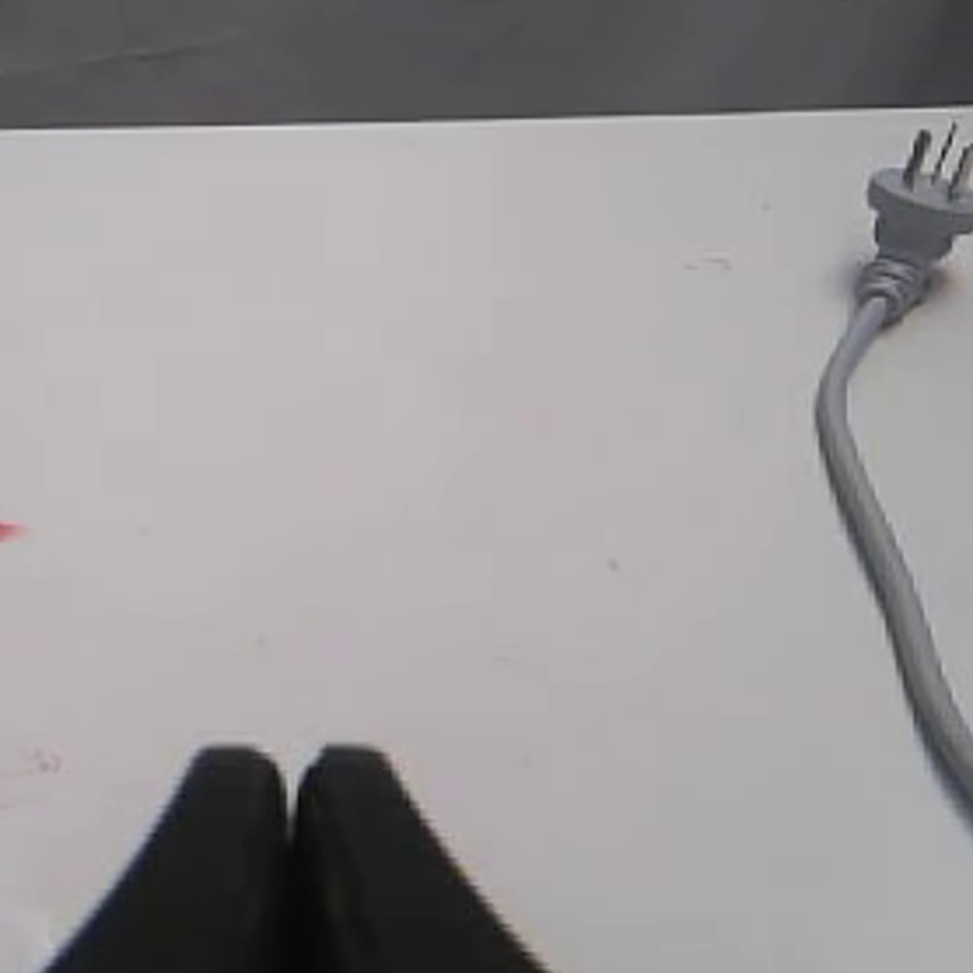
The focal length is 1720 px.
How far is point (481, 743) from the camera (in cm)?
37.8
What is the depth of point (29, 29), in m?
1.26
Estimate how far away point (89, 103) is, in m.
1.29
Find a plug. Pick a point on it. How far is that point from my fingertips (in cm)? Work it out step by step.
Where the fingertips would meet: pixel (288, 959), depth ~ 12.0 cm
Plug: pixel (925, 208), depth ~ 50.7 cm
Ahead = object depth - fingertip depth = 50.7 - 12.0 = 38.7 cm
Right of the fingertips ~ 19.1 cm
Down from the fingertips ~ -11.2 cm
Total distance = sqrt(ahead**2 + right**2 + down**2) = sqrt(38.7**2 + 19.1**2 + (-11.2)**2) = 44.6 cm
